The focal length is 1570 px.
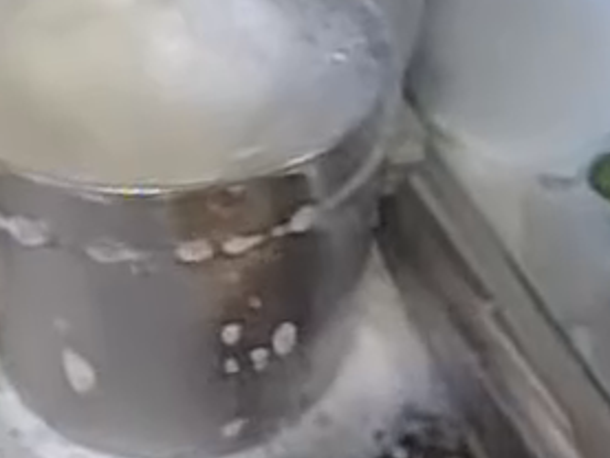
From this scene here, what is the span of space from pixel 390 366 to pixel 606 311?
0.10 metres

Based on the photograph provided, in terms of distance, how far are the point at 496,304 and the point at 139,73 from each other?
18.0 cm

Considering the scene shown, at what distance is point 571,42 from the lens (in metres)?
0.71

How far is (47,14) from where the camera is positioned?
2.146 ft

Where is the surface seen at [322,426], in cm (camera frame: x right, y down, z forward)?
(0.8, 8.6, 69.0)

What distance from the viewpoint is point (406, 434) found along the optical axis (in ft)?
2.27

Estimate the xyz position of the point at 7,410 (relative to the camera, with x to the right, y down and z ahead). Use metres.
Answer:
(-0.130, 0.080, 0.695)

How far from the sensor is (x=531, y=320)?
2.171 feet

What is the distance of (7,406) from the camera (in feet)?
2.29

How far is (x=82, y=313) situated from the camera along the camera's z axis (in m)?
0.65

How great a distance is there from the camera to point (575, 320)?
0.69 meters

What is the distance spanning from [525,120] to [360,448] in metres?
0.17

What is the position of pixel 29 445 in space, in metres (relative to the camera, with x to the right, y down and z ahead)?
(-0.118, 0.093, 0.682)

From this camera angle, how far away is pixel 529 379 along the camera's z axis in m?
0.65

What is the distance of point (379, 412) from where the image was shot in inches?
27.38
